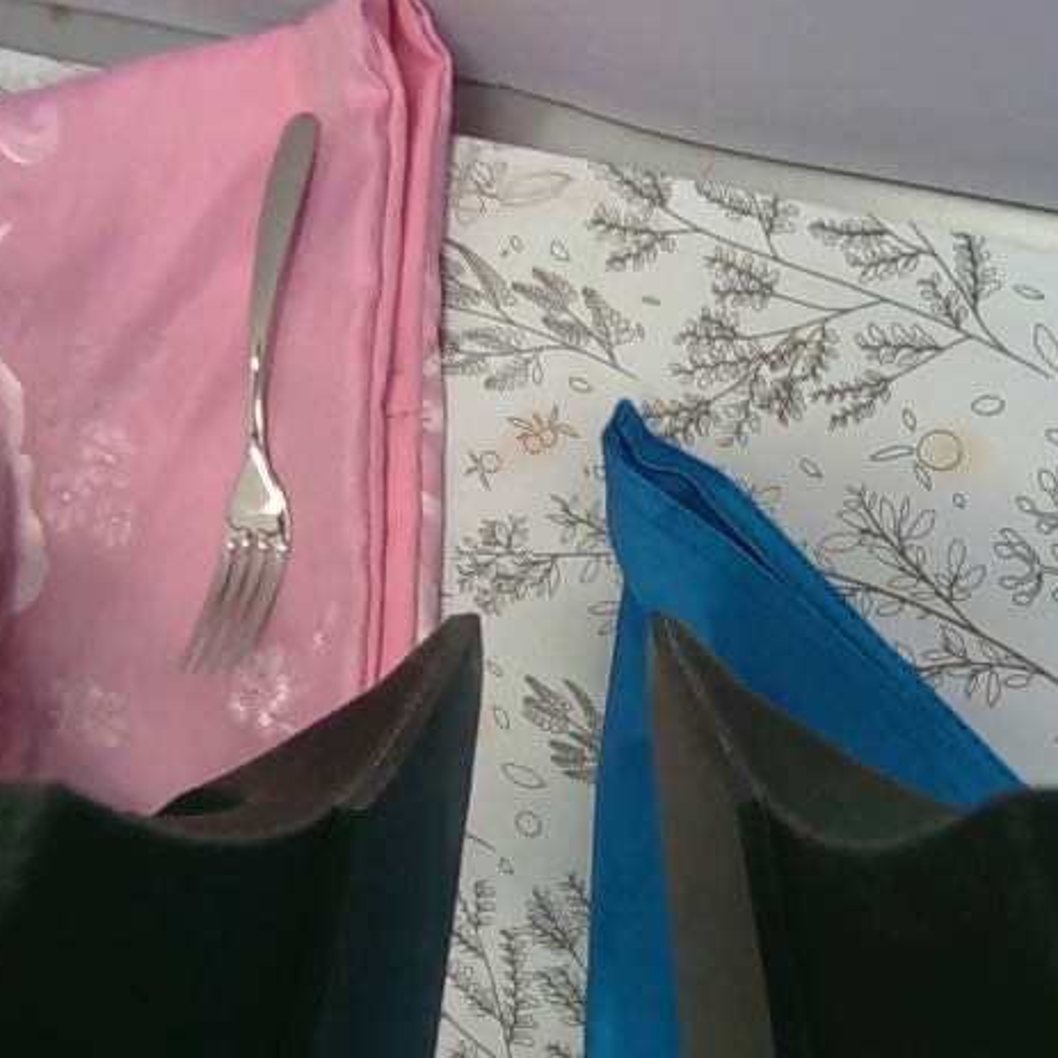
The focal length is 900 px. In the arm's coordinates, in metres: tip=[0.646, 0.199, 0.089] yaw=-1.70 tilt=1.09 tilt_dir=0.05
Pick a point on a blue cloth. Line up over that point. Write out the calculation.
Blue cloth: at (702, 556)
Spot straight below the gripper: (658, 650)
Offset right in the picture ≈ 0.012 m
Offset up in the picture ≈ 0.021 m
Picture right, in the arm's axes = (cos(yaw), sin(yaw)) = (cos(-1.70), sin(-1.70)) = (-0.129, -0.992)
Picture up, in the arm's axes = (-sin(yaw), cos(yaw)) = (0.992, -0.129)
Move = offset right × picture right + offset up × picture up = 0.012 × (-0.129, -0.992) + 0.021 × (0.992, -0.129) = (0.019, -0.015) m
New position = tip + move = (0.646, 0.199) + (0.019, -0.015) = (0.665, 0.184) m
Distance to move = √(0.019² + (-0.015)²) = 0.024 m
Lined up before moving (within 0.02 m)? 0.024 ≥ 0.02, so no
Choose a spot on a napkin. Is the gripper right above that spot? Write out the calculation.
Napkin: at (49, 245)
Spot straight below the gripper: (658, 650)
Offset right in the picture ≈ -0.199 m
Offset up in the picture ≈ 0.133 m
Picture right, in the arm's axes = (cos(yaw), sin(yaw)) = (cos(-1.70), sin(-1.70)) = (-0.129, -0.992)
Picture up, in the arm's axes = (-sin(yaw), cos(yaw)) = (0.992, -0.129)
Move = offset right × picture right + offset up × picture up = -0.199 × (-0.129, -0.992) + 0.133 × (0.992, -0.129) = (0.158, 0.180) m
New position = tip + move = (0.646, 0.199) + (0.158, 0.180) = (0.804, 0.379) m
Distance to move = √(0.158² + 0.180²) = 0.240 m
Lined up (within 0.02 m)? 0.240 ≥ 0.02, so no
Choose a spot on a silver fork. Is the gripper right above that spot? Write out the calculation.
Silver fork: at (257, 522)
Spot straight below the gripper: (658, 650)
Offset right in the picture ≈ -0.113 m
Offset up in the picture ≈ 0.038 m
Picture right, in the arm's axes = (cos(yaw), sin(yaw)) = (cos(-1.70), sin(-1.70)) = (-0.129, -0.992)
Picture up, in the arm's axes = (-sin(yaw), cos(yaw)) = (0.992, -0.129)
Move = offset right × picture right + offset up × picture up = -0.113 × (-0.129, -0.992) + 0.038 × (0.992, -0.129) = (0.052, 0.107) m
New position = tip + move = (0.646, 0.199) + (0.052, 0.107) = (0.698, 0.306) m
Distance to move = √(0.052² + 0.107²) = 0.119 m
Lined up (within 0.02 m)? 0.119 ≥ 0.02, so no
